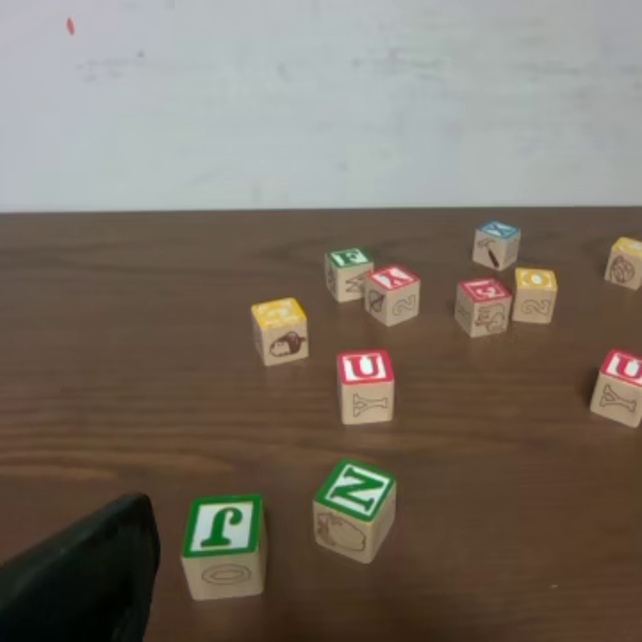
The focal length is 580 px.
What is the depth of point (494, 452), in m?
0.327
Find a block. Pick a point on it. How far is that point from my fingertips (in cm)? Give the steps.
Where the fingertips would meet: pixel (401, 527), depth ≈ 9.5 cm
Block: pixel (353, 507), depth ≈ 25.3 cm
Forward = object depth - fingertip depth = 25.3 - 9.5 = 15.8 cm
Right of the fingertips ≈ -2.2 cm
Down from the fingertips ≈ 4.7 cm
Distance = sqrt(forward^2 + right^2 + down^2) = sqrt(15.8^2 + (-2.2)^2 + 4.7^2) = 16.6 cm
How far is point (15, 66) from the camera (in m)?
0.499
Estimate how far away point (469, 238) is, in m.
0.559
